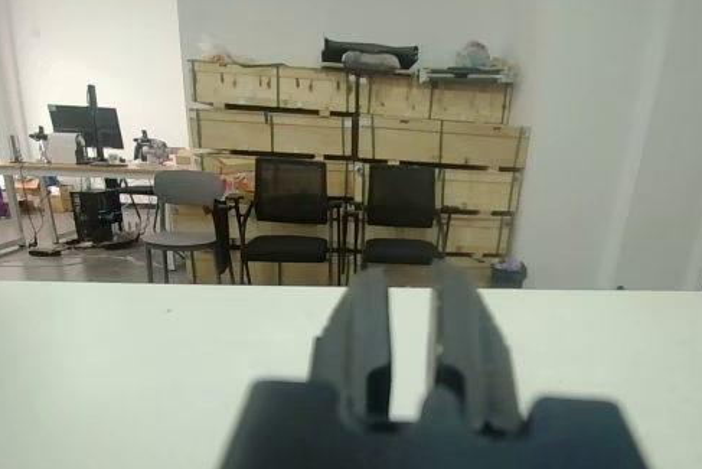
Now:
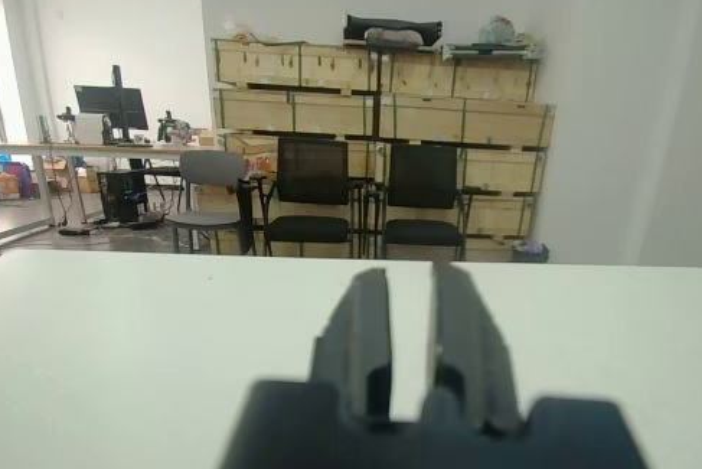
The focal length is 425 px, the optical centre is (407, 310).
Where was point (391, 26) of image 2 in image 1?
[368, 50]
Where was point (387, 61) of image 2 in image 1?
[364, 83]
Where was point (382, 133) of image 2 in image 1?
[361, 153]
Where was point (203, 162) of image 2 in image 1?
[180, 182]
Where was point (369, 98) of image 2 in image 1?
[348, 120]
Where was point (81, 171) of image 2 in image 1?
[54, 190]
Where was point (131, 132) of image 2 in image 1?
[106, 151]
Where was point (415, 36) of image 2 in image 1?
[392, 60]
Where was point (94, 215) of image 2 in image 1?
[66, 235]
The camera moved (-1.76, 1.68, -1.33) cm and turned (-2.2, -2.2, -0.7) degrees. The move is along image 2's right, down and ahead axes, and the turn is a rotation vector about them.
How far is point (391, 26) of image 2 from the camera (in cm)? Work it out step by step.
Same point in image 1: (368, 50)
Lens distortion: small
Without the rotation = (368, 50) rotated by (2.2, 2.2, 0.7) degrees = (387, 27)
Disparity in x = 387 - 391 = -4 px, too small to triangulate
Depth by eye ≈ 230.3 cm
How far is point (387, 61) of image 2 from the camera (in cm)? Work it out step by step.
Same point in image 1: (364, 83)
Lens distortion: small
Without the rotation = (364, 83) rotated by (2.2, 2.2, 0.7) degrees = (383, 62)
Disparity in x = 383 - 387 = -4 px, too small to triangulate
Depth by eye ≈ 237.9 cm
